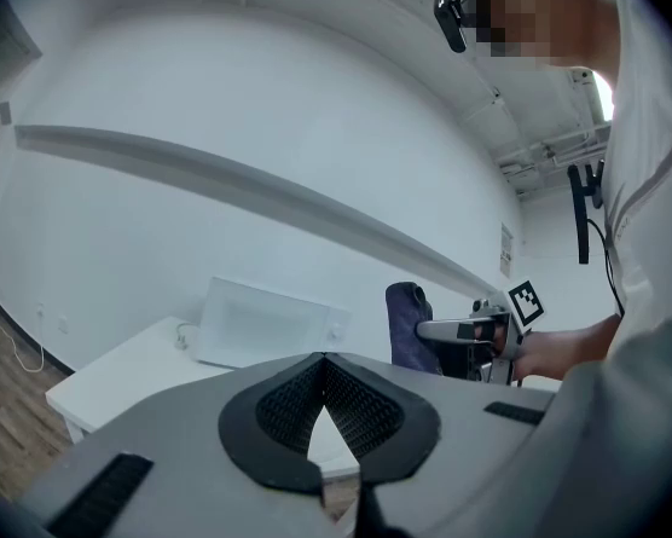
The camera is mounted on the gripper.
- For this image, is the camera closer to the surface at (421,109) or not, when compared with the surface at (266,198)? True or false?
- false
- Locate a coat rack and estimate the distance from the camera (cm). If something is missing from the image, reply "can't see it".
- can't see it
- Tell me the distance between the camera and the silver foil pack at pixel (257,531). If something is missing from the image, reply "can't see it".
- can't see it
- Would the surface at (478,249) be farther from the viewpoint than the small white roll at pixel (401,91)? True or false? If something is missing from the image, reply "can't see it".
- can't see it
